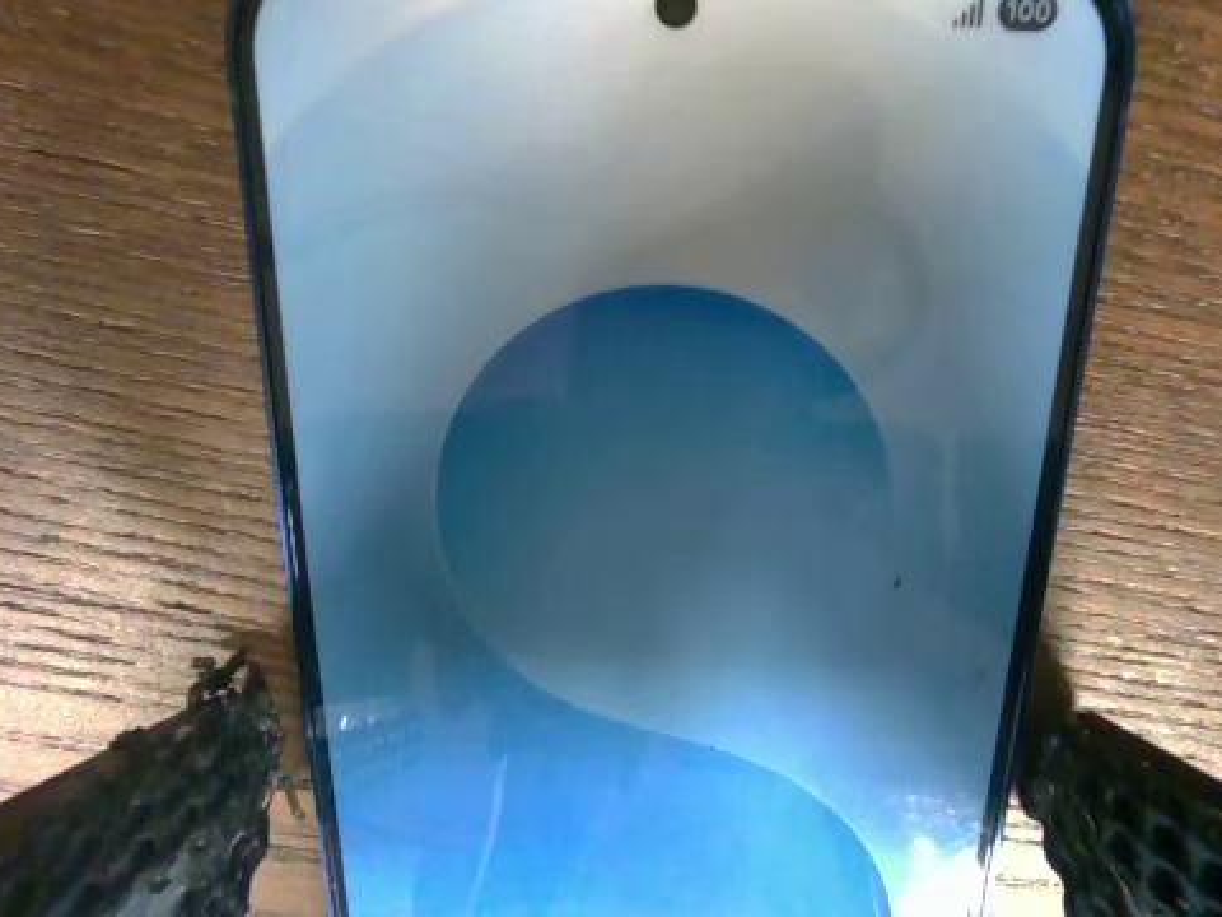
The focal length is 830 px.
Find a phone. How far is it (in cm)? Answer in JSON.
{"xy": [678, 240], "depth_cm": 7.8}
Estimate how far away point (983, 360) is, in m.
0.082
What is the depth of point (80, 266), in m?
0.085
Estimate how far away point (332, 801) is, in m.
0.100
